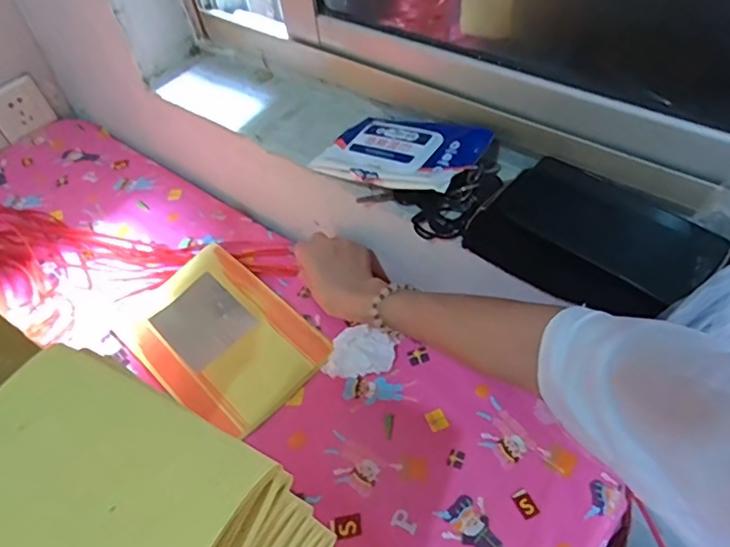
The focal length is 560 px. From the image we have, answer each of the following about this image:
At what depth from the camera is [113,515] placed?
22.9 centimetres

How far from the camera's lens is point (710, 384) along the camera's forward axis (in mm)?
278

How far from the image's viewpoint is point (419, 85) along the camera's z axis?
1.855 feet

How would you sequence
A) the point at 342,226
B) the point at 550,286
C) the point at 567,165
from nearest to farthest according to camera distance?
the point at 550,286 → the point at 567,165 → the point at 342,226

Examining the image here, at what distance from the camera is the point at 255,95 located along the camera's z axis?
2.263ft

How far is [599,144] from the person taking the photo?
1.557ft

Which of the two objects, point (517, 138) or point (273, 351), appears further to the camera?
point (273, 351)

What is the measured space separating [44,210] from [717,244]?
82.3 centimetres

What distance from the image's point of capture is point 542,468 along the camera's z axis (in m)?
0.497

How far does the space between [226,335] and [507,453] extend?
0.326 m

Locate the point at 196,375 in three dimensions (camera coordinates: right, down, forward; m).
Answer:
(-0.182, 0.111, 0.601)

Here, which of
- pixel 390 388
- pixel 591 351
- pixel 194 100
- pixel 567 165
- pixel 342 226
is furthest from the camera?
pixel 194 100

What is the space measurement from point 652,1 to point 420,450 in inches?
18.95

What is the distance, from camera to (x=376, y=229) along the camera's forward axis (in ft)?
1.929

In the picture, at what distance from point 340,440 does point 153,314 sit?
0.280 metres

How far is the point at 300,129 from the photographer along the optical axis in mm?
642

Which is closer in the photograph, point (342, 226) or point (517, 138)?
point (517, 138)

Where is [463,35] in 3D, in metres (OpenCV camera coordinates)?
(0.184, -0.443, 1.034)

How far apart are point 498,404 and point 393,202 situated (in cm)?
22.1

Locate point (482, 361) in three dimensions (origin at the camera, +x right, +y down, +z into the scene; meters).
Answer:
(0.092, 0.069, 0.434)

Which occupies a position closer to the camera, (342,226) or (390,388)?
(390,388)

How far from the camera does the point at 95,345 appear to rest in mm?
649

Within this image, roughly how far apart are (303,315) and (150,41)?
1.391 ft
